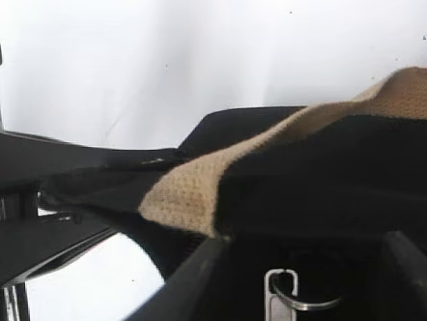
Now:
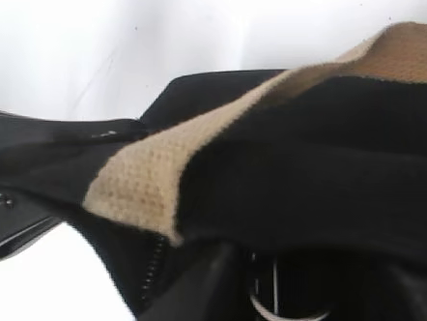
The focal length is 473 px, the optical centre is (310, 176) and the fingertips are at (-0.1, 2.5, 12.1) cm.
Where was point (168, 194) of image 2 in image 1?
[209, 197]
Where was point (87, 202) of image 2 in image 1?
[142, 208]
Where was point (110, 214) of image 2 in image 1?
[160, 216]
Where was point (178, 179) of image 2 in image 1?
[217, 182]
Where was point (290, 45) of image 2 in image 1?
[307, 82]
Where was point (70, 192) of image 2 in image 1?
[125, 204]
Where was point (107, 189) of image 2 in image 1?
[159, 197]
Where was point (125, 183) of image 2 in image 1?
[174, 192]
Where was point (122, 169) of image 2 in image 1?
[172, 182]
